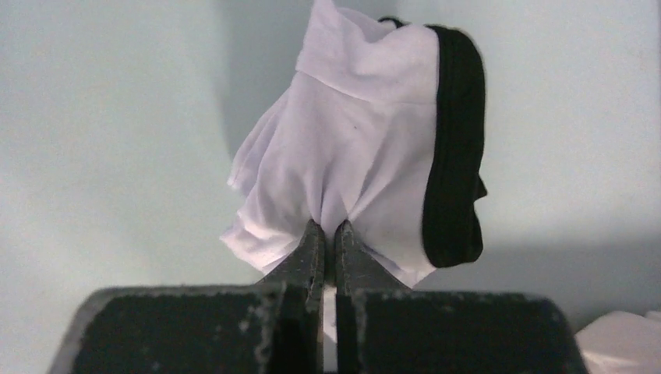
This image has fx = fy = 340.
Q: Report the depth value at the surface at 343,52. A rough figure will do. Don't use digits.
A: one hundred thirty millimetres
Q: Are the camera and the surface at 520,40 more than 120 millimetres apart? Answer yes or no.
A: yes
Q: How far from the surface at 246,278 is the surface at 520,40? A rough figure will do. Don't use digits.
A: two hundred one millimetres
